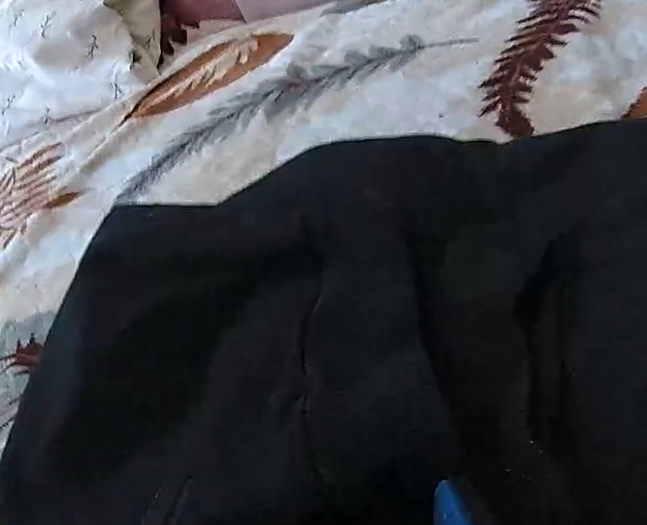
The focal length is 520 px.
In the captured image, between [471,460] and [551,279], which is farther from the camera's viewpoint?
[551,279]

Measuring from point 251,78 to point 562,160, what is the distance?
250 mm

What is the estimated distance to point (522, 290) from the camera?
14.7 centimetres

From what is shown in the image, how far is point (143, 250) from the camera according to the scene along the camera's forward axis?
19.3cm

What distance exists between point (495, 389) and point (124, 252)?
14.4 cm

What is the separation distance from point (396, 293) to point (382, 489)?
0.061m

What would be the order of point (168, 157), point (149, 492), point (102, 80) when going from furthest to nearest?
1. point (102, 80)
2. point (168, 157)
3. point (149, 492)

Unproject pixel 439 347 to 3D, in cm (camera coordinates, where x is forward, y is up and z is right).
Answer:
(13.6, -2.2, 3.1)

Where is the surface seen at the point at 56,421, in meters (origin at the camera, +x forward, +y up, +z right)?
(0.153, -0.050, -0.090)

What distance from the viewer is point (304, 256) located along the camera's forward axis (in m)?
0.178

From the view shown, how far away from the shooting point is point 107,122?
16.39 inches

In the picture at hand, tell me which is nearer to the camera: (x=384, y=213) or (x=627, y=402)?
(x=627, y=402)

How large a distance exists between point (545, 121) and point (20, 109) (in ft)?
1.514

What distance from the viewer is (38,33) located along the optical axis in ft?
1.380

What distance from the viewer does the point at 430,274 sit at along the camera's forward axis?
0.157 metres

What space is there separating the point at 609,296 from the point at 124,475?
0.159 metres

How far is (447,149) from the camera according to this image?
0.204 m

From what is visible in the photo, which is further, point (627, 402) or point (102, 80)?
point (102, 80)

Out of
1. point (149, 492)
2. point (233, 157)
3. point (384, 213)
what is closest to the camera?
point (149, 492)

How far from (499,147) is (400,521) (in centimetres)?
15.4

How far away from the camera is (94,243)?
203 mm

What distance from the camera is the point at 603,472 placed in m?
0.103

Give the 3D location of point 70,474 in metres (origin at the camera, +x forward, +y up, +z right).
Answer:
(0.142, -0.065, -0.081)
